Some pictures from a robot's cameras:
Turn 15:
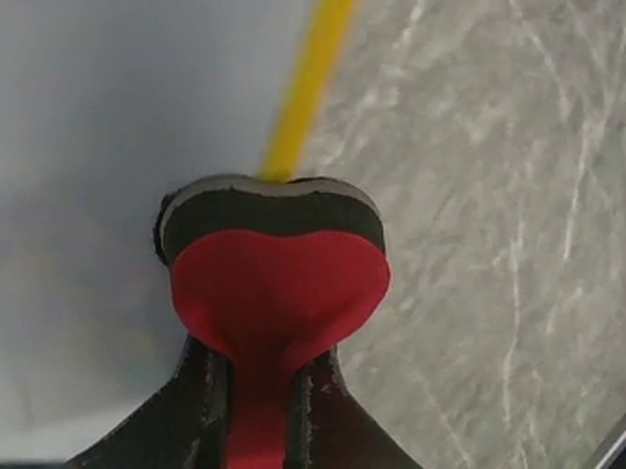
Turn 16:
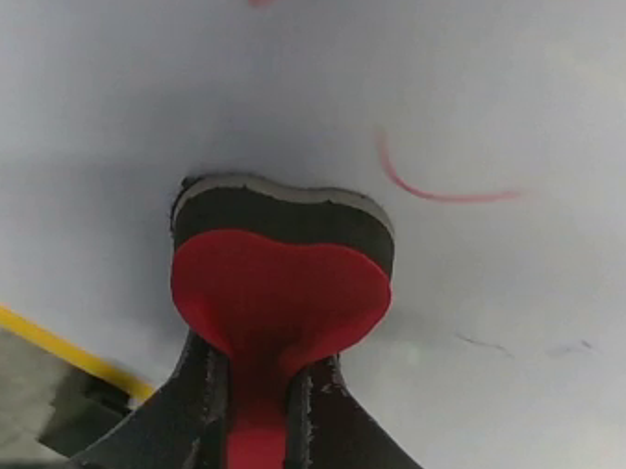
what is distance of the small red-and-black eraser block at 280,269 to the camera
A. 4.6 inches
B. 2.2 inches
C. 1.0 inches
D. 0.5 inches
A
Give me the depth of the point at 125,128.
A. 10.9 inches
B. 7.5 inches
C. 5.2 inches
C
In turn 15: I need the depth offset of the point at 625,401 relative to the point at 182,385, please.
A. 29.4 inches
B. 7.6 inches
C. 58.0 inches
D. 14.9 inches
D
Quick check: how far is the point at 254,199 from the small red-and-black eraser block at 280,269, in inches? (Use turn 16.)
0.5 inches
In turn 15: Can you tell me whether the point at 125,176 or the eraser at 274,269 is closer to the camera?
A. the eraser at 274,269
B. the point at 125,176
A
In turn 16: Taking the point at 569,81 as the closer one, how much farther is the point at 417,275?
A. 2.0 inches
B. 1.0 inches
B
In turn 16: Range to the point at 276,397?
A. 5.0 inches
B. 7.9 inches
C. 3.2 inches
A
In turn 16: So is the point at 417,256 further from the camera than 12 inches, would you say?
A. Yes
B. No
B
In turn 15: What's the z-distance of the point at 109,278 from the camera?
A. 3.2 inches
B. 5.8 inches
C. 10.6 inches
C
